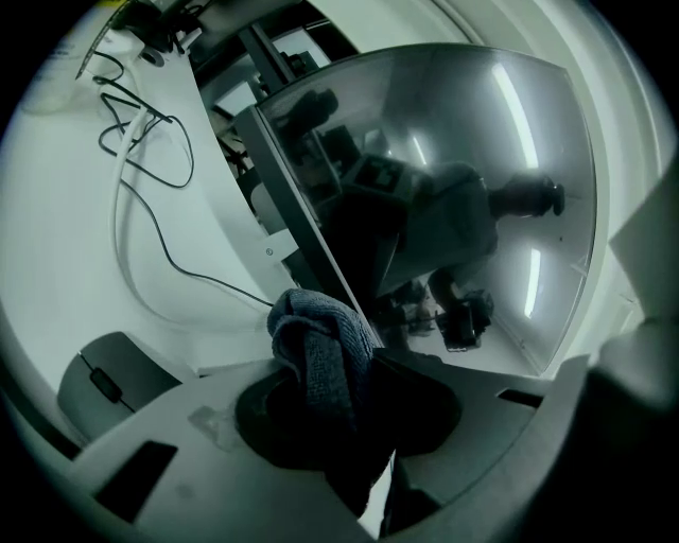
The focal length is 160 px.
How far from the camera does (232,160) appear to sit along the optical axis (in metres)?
1.258

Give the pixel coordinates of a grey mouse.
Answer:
[107,381]

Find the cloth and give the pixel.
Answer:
(317, 345)

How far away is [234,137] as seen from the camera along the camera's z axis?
1.241 m
